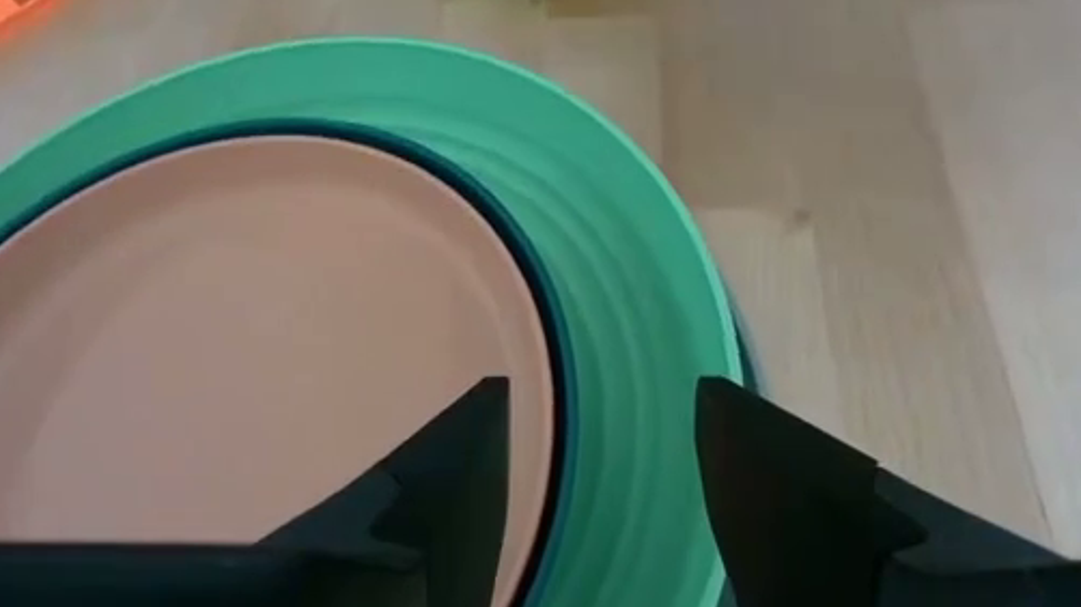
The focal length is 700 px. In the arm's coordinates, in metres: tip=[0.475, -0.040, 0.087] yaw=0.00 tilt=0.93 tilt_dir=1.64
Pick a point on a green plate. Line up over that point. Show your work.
Green plate: at (627, 580)
Spot straight below the gripper: (607, 515)
Error right in the picture ~ 0.004 m
Error up in the picture ~ -0.015 m
Picture right, in the arm's axes = (cos(yaw), sin(yaw)) = (cos(0.00), sin(0.00)) = (1.000, 0.000)
Picture up, in the arm's axes = (-sin(yaw), cos(yaw)) = (0.000, 1.000)
Move = error right * picture right + error up * picture up = 0.004 * (1.000, 0.000) + (-0.015) * (0.000, 1.000) = (0.004, -0.015) m
New position = tip + move = (0.475, -0.040) + (0.004, -0.015) = (0.479, -0.055) m
Distance to move = sqrt(0.004**2 + (-0.015)**2) = 0.016 m
Lined up before the move (within 0.02 m)? 0.016 < 0.02, so yes
